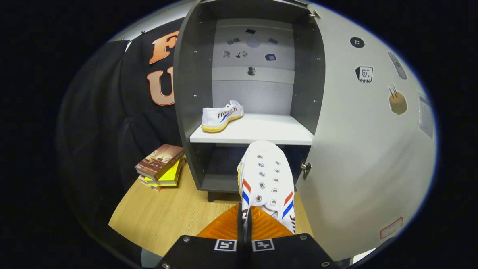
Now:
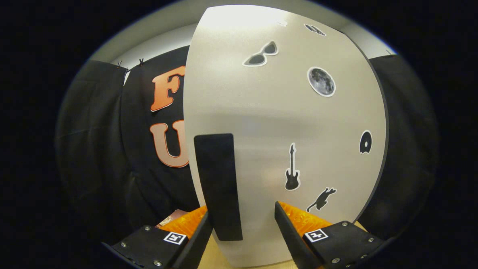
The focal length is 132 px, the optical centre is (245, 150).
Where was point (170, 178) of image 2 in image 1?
[162, 118]
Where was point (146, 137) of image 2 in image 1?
[142, 85]
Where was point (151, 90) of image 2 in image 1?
[150, 50]
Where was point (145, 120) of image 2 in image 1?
[143, 71]
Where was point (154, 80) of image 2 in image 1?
[153, 42]
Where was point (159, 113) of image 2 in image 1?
[156, 64]
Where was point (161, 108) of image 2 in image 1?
[158, 60]
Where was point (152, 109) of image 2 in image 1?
[150, 61]
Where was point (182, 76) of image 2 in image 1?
[179, 33]
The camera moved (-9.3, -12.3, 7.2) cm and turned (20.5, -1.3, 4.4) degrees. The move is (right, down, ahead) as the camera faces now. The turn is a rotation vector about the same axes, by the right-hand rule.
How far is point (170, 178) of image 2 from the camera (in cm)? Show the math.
In image 1: (162, 118)
Lens distortion: too large to triangulate
Depth by eye ≈ 67.2 cm
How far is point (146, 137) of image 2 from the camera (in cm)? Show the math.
In image 1: (142, 85)
Lens distortion: too large to triangulate
Depth by eye ≈ 63.0 cm
